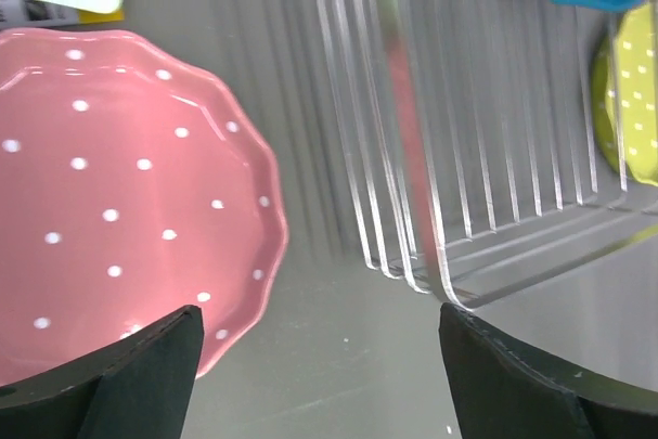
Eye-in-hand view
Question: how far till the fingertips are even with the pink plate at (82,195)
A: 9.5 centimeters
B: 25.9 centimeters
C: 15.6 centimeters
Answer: A

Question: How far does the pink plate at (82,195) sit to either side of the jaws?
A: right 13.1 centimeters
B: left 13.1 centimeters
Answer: B

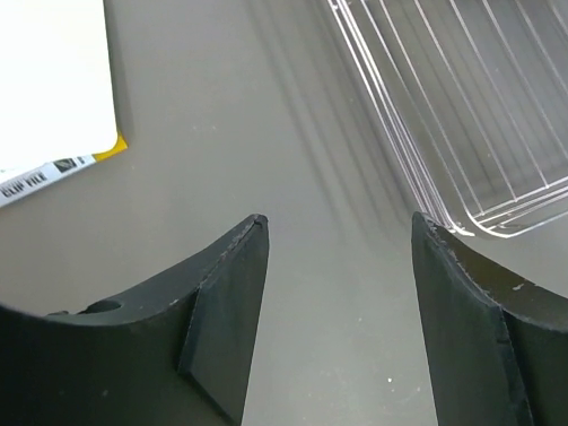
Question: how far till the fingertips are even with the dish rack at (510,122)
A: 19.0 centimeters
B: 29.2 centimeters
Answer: A

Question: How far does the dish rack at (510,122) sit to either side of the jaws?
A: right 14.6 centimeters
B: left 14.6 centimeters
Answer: A

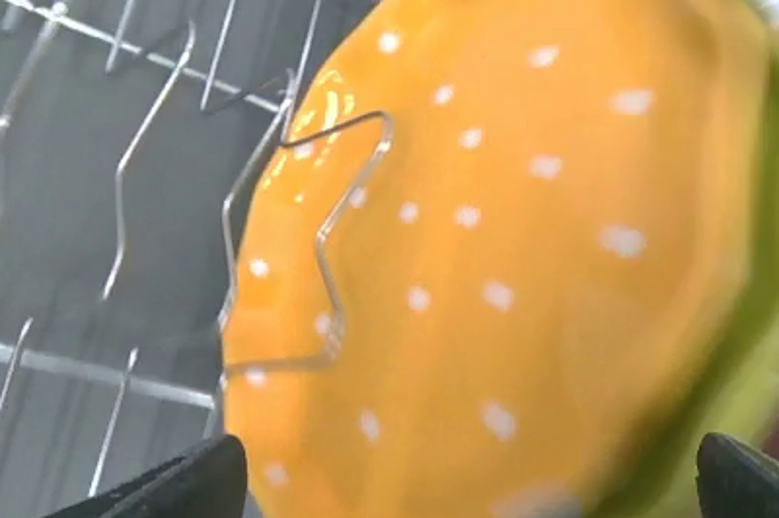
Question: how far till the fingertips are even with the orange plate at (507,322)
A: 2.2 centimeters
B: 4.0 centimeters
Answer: B

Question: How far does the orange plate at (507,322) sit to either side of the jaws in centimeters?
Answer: right 0.8 centimeters

